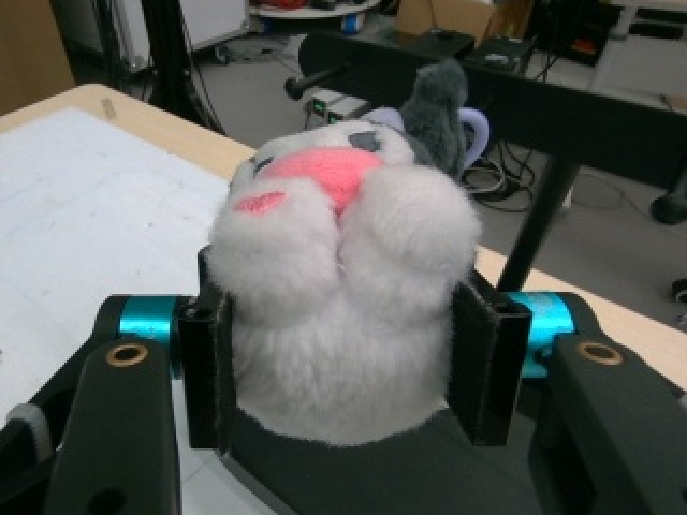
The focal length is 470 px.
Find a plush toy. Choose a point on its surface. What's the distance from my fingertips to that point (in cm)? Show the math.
Where the fingertips would meet: pixel (320, 284), depth ≈ 11.2 cm
Plush toy: pixel (344, 232), depth ≈ 8.9 cm
Ahead = object depth − fingertip depth = 8.9 − 11.2 = -2.3 cm
Right of the fingertips ≈ 0.3 cm
Down from the fingertips ≈ -1.1 cm
Total distance = √(ahead² + right² + down²) = √((-2.3)² + 0.3² + (-1.1)²) = 2.6 cm
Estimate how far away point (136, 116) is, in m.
0.61
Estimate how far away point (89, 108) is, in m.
0.63
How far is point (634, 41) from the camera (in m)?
1.33
